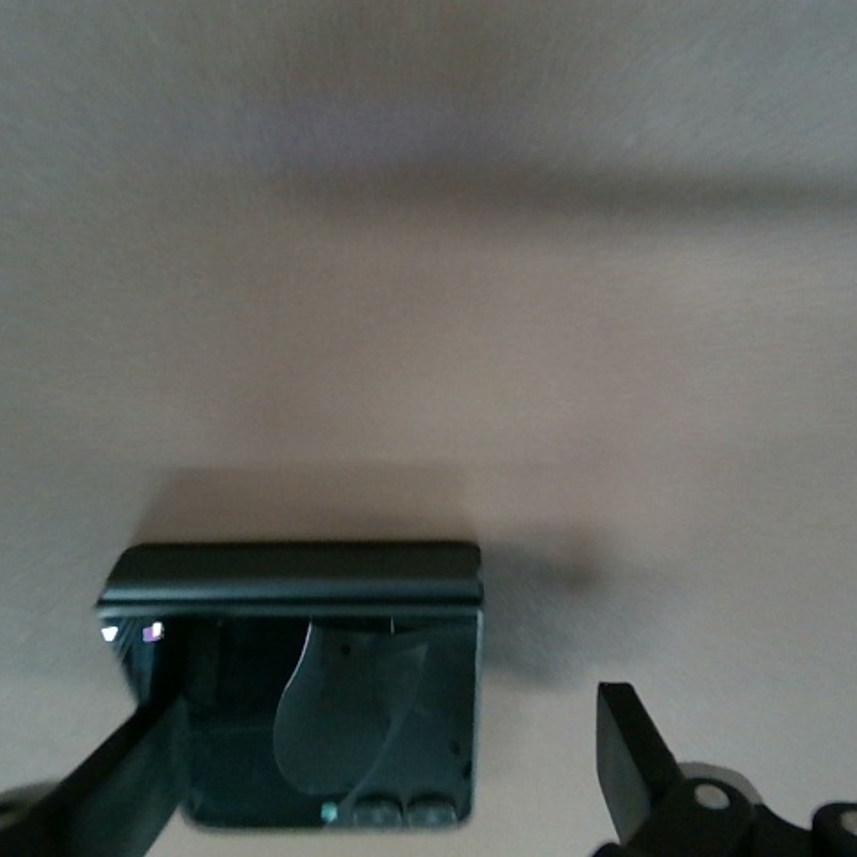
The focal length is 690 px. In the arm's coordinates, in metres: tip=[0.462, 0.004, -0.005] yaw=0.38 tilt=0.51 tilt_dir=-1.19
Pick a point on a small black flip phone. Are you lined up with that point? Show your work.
Small black flip phone: at (300, 688)
Where the gripper would land: (396, 697)
Offset right in the picture: about -0.017 m
Offset up in the picture: about 0.021 m
Picture right, in the arm's axes = (cos(yaw), sin(yaw)) = (cos(0.38), sin(0.38)) = (0.929, 0.371)
Picture up, in the arm's axes = (-sin(yaw), cos(yaw)) = (-0.371, 0.929)
Move = offset right * picture right + offset up * picture up = -0.017 * (0.929, 0.371) + 0.021 * (-0.371, 0.929) = (-0.024, 0.013) m
Goal = tip + move = (0.462, 0.004) + (-0.024, 0.013) = (0.438, 0.017) m
Length of the move = sqrt((-0.024)^2 + 0.013^2) = 0.027 m
Lined up (within 0.02 m)? 0.027 >= 0.02, so no
